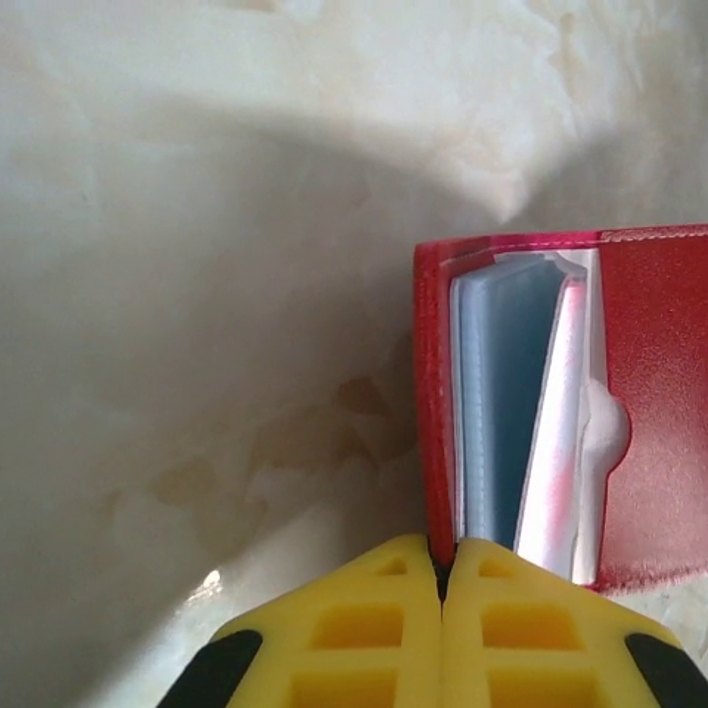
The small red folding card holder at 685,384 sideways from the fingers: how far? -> About 0.063 m to the right, I think.
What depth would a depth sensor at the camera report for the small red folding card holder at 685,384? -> About 0.151 m.
